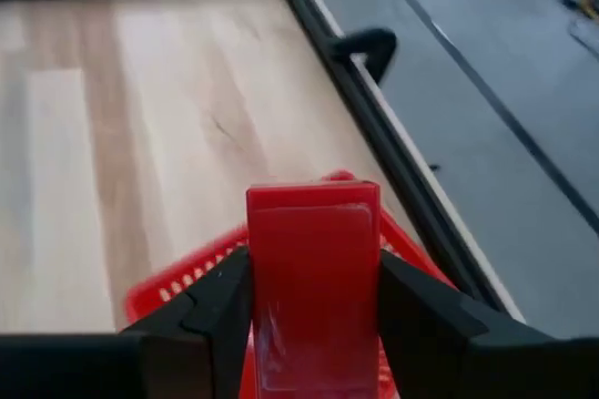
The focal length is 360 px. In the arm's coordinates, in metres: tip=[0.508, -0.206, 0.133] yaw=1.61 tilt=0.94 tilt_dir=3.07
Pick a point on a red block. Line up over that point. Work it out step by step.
Red block: at (313, 278)
Where the gripper would land: (312, 261)
Gap right in the image ≈ -0.002 m
Gap up in the image ≈ -0.010 m
Image right, in the arm's axes = (cos(yaw), sin(yaw)) = (cos(1.61), sin(1.61)) = (-0.039, 0.999)
Image up, in the arm's axes = (-sin(yaw), cos(yaw)) = (-0.999, -0.039)
Move = gap right × image right + gap up × image up = -0.002 × (-0.039, 0.999) + (-0.010) × (-0.999, -0.039) = (0.010, -0.002) m
Target = tip + move = (0.508, -0.206) + (0.010, -0.002) = (0.518, -0.208) m
Distance to move = √(0.010² + (-0.002)²) = 0.010 m
Already lined up (within 0.02 m)? 0.010 < 0.02, so yes
